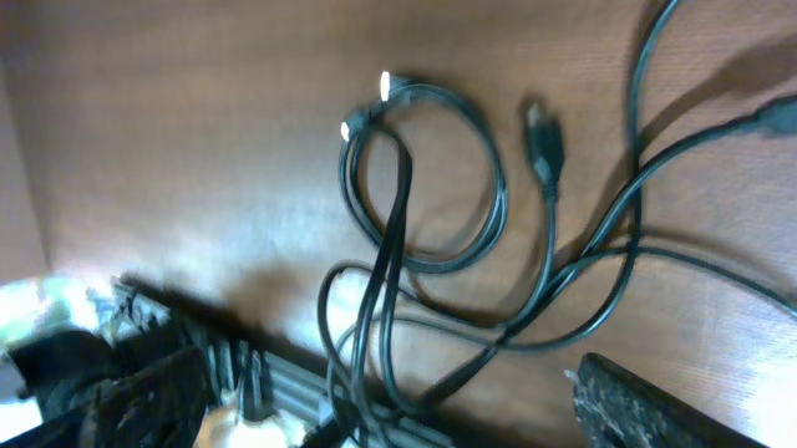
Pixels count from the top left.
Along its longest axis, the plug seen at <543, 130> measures 49 millimeters.
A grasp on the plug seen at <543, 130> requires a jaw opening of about 20 millimeters.
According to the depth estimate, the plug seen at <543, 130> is 231 millimeters from the camera.
